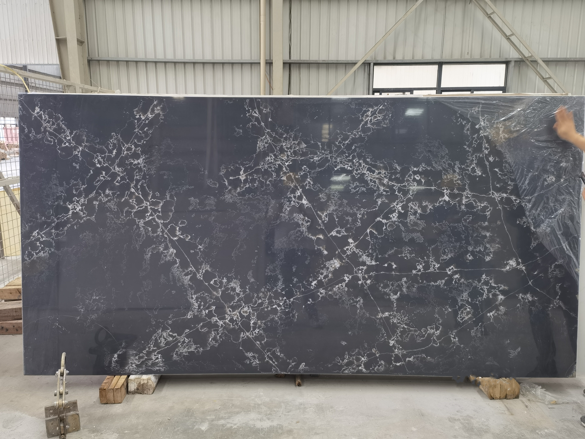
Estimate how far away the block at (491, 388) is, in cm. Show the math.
Edge pixels: (469, 379), (518, 383)
True span ≈ 29.9 cm
Apparent span = sqrt((518 - 469)^2 + (383 - 379)^2) = 49 px
Focal length ≈ 460 px
Depth = focal length * true span / apparent span = 460 * 29.9 / 49 = 280.7 cm
